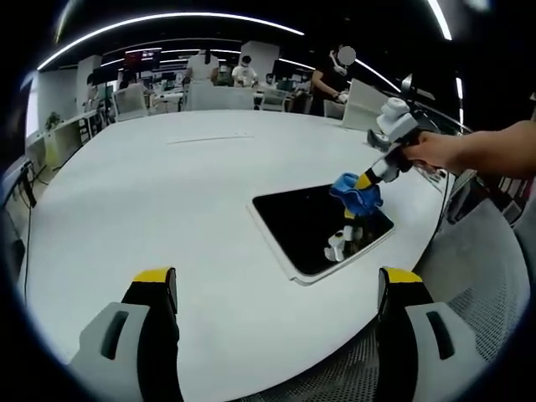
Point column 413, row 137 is 0.17 m above the tabletop.
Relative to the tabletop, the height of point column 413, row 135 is 0.17 m.
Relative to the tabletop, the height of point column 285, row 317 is 0.00 m.
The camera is 0.18 m above the tabletop.
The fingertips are 0.07 m off the tabletop.
